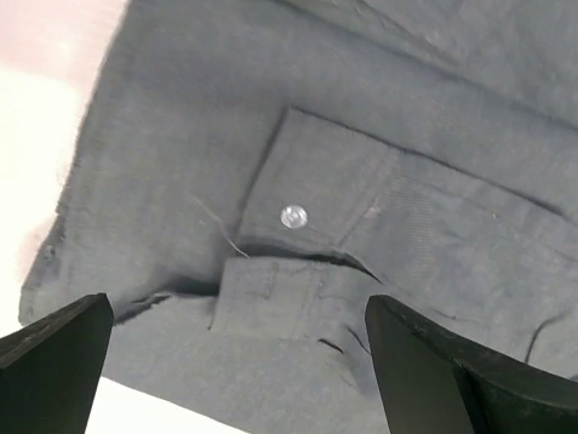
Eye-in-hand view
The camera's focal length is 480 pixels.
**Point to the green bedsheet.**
not visible

